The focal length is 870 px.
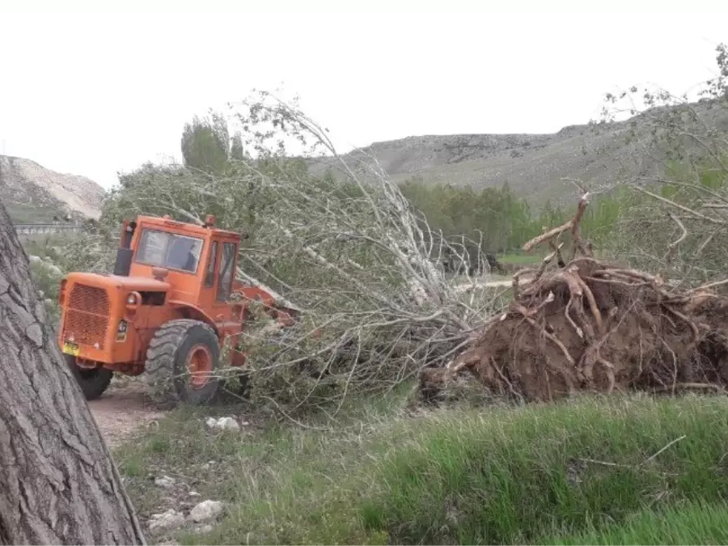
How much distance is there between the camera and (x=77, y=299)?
9.46m

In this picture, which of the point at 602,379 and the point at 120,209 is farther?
the point at 120,209

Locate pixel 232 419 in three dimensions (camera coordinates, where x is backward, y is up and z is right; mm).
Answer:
(-9196, -1535, -1375)

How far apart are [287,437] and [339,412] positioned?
62 centimetres

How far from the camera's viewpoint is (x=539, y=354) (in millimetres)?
7059

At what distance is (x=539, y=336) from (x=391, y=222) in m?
3.83

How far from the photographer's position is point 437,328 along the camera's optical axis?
9.18 meters

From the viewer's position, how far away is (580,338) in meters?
7.08

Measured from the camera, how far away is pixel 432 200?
26.9 m

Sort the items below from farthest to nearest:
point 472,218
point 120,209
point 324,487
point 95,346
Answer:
point 472,218
point 120,209
point 95,346
point 324,487

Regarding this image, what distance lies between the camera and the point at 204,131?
22.3 m

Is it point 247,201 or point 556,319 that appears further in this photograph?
point 247,201

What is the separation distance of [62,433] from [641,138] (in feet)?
28.6

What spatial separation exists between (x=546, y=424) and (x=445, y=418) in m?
1.01

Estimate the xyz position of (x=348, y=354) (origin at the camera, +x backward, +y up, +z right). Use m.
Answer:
(-9.04, -0.85, -0.16)

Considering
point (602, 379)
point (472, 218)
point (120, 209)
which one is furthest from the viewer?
point (472, 218)

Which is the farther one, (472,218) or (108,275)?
(472,218)

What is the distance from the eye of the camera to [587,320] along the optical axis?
7.10 m

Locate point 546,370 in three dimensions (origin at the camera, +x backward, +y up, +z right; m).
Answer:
(-7.03, -0.79, 1.48)

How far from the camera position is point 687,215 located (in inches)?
331

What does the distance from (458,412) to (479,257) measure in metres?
4.25

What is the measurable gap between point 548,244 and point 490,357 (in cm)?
164

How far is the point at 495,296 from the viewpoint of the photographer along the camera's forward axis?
9439 millimetres
